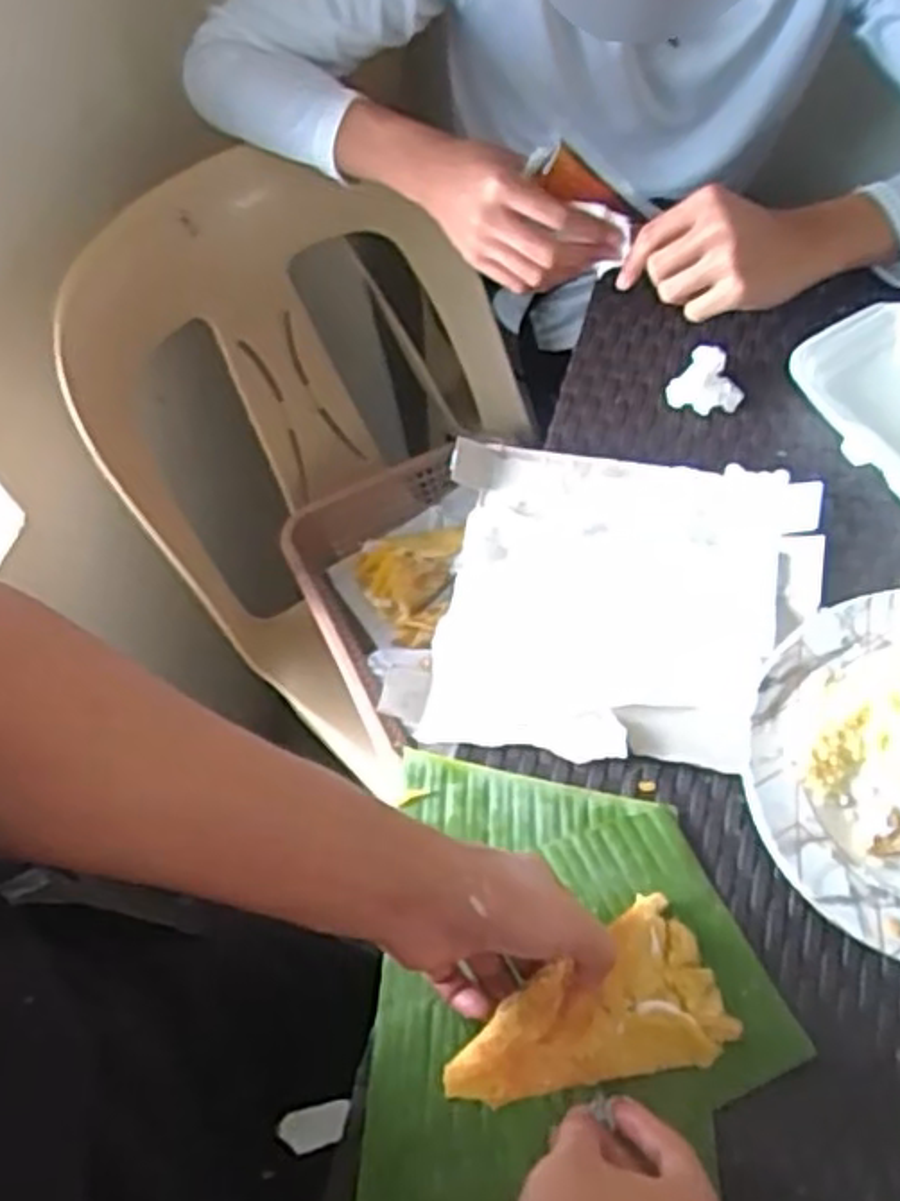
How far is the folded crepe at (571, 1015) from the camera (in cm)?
49.1
